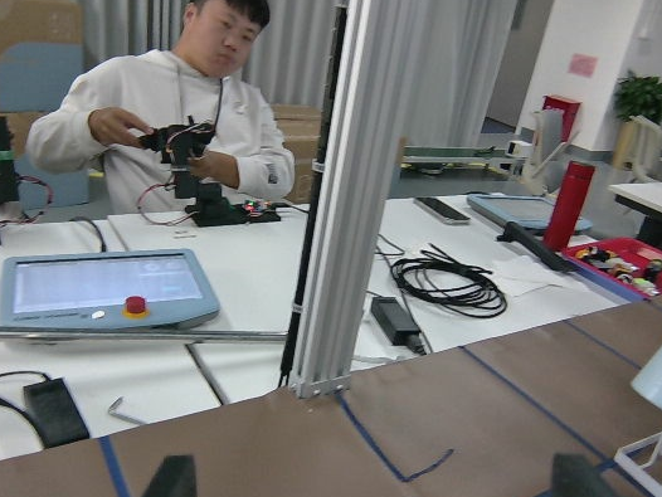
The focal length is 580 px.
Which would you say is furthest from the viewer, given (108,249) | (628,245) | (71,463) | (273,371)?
(628,245)

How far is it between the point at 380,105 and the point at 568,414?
1.346 ft

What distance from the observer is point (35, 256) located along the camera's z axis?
2.833 ft

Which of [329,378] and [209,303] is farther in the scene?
[209,303]

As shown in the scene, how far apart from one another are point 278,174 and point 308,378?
713 millimetres

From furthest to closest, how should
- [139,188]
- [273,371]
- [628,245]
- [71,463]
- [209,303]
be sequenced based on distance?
[628,245]
[139,188]
[209,303]
[273,371]
[71,463]

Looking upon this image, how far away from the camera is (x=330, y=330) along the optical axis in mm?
605

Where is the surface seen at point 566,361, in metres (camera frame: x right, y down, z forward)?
(0.302, 0.145, 0.742)

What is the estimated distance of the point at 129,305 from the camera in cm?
76.1

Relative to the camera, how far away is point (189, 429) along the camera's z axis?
54.1cm

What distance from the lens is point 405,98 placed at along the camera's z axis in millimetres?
507

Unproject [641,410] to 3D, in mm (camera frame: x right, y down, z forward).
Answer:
(365, 191, 679)

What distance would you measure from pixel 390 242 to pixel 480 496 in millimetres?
632

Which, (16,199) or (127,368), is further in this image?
(16,199)

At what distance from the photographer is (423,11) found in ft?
1.52

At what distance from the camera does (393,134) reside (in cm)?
51.4

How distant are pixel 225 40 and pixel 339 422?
86.5 centimetres

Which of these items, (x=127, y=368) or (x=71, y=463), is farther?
(x=127, y=368)

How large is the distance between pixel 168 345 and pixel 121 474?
271 mm

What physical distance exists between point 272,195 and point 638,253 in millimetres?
802

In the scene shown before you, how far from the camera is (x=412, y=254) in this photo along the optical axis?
3.572ft

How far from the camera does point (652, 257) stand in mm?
1241

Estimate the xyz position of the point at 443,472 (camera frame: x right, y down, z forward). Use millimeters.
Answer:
(107, 212, 549)
